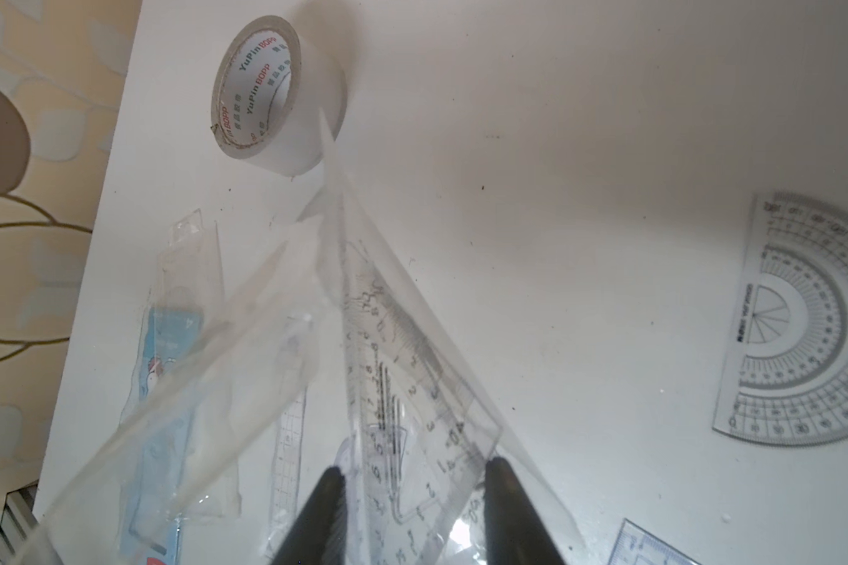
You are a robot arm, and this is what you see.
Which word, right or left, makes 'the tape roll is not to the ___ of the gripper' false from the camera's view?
Left.
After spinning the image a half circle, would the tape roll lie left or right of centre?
Right.
